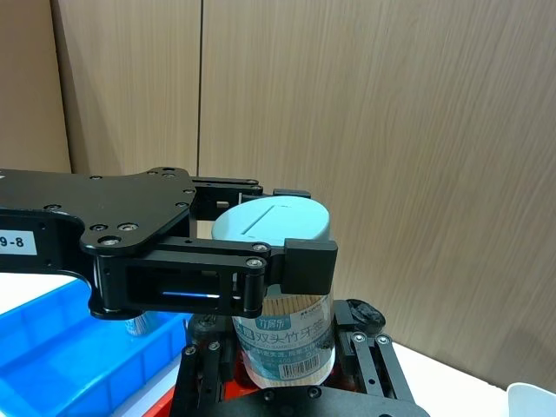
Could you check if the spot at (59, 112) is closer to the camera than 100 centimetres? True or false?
true

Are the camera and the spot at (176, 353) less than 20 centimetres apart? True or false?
false

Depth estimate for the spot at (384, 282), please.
53.7 centimetres

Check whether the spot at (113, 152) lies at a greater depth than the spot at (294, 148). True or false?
true

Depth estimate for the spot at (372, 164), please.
49.3 centimetres

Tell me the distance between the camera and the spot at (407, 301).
52.7 centimetres

